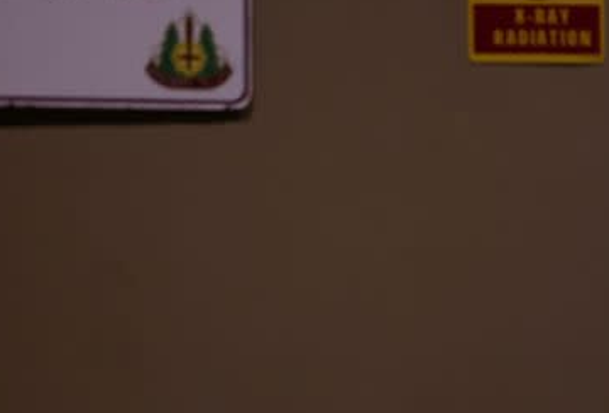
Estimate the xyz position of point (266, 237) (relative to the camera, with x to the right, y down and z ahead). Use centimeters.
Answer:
(-5, 5, 192)

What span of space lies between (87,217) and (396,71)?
0.50 meters

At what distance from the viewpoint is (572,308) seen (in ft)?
6.51

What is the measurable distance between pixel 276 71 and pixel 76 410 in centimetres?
56

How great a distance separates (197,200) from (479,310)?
0.45m

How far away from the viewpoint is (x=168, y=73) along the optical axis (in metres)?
1.90

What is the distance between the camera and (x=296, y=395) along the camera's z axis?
1925 millimetres

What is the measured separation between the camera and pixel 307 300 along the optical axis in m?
1.93

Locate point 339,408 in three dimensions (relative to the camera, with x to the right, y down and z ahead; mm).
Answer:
(51, 298, 1934)

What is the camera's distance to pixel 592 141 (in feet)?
6.53

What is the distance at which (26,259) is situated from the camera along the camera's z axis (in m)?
1.88

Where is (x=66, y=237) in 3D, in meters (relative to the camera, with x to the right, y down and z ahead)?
(-0.33, 0.04, 1.89)

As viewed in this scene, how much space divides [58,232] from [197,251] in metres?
0.20

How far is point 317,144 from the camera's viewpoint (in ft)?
6.35

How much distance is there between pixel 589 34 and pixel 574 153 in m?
0.18

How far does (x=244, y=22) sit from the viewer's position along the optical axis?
1.91 metres

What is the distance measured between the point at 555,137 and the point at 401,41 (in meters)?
0.28

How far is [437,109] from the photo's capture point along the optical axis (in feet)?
6.44
